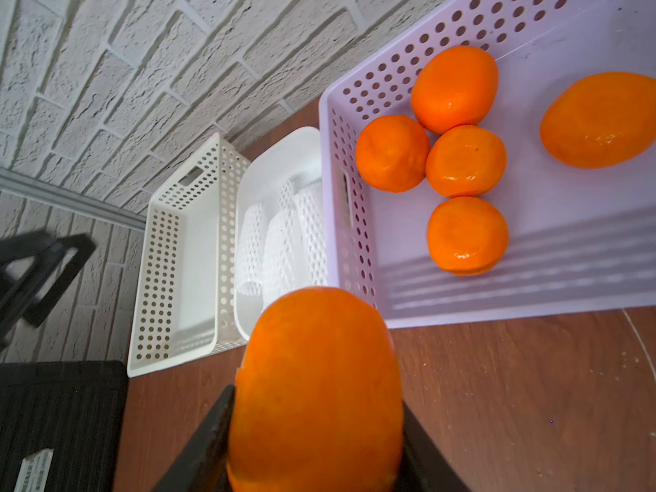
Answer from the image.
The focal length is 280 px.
Along the camera's viewing axis, the surface at column 359, row 217 is 31 centimeters out.
The photo places the netless orange at column 316, row 361 at a depth of 7 centimeters.
The surface at column 575, row 420 and the netless orange at column 316, row 361 sit about 24 centimeters from each other.
Between the surface at column 79, row 333 and the surface at column 227, row 361, the nearer to the camera turns out to be the surface at column 227, row 361.
